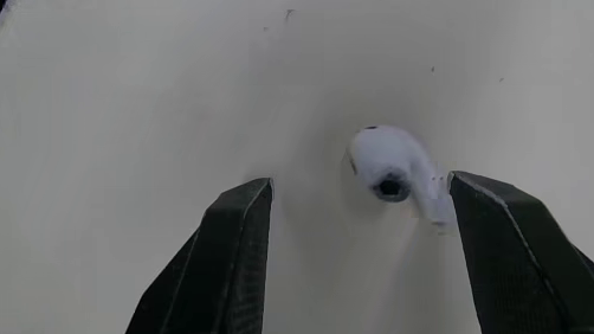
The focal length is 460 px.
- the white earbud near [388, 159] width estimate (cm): 1.5
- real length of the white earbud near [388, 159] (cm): 3.2
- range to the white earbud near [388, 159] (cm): 10.5
